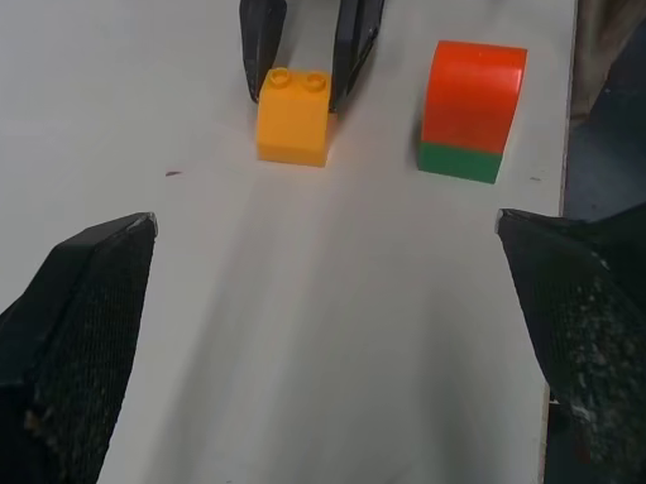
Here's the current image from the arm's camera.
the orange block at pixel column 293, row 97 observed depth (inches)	8.6
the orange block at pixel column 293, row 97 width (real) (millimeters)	31
